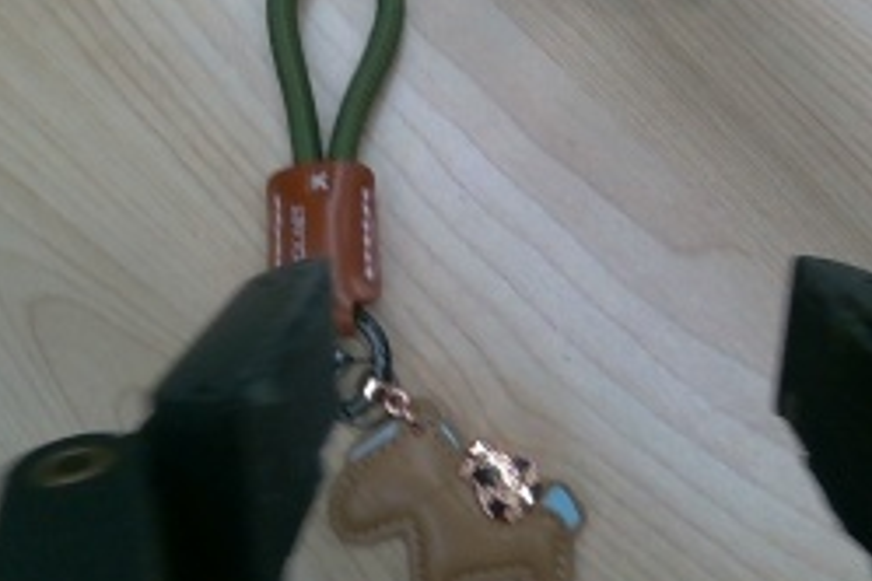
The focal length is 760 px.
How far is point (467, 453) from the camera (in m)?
0.173
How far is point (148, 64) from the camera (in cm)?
18.5
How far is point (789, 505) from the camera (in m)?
0.181
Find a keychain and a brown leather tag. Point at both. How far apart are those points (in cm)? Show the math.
Keychain: pixel (432, 488), depth ~ 16.9 cm
Brown leather tag: pixel (323, 194), depth ~ 17.1 cm
Gap across the image ~ 7.0 cm
Depth gap = 17.1 - 16.9 = 0.2 cm
Straight-line distance = sqrt(gap across the image**2 + depth gap**2) = sqrt(7.0**2 + 0.2**2) = 7.0 cm
